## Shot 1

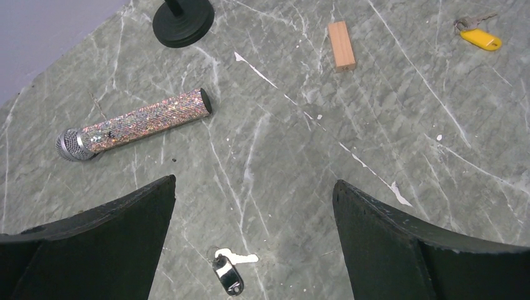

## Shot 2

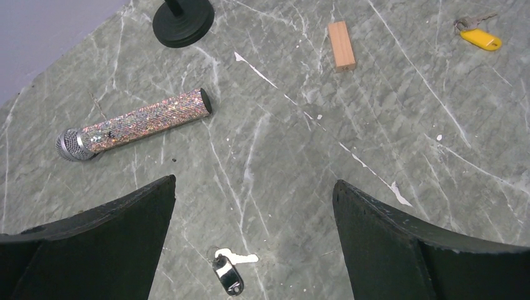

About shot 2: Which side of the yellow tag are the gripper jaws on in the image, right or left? Left
